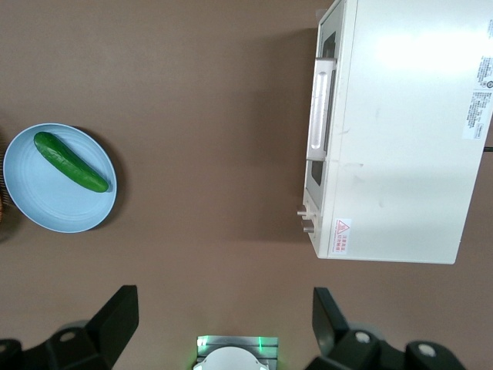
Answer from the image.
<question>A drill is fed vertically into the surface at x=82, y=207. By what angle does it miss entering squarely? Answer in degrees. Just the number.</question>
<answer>3</answer>
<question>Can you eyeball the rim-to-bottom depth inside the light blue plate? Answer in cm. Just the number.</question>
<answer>1.7</answer>
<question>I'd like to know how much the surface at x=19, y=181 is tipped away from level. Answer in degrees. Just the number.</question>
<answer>21</answer>
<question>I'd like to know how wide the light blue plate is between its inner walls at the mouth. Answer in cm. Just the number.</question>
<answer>21.1</answer>
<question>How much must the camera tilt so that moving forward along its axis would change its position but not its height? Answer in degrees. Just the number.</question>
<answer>75</answer>
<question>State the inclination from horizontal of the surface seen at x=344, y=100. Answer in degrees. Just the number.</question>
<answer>8</answer>
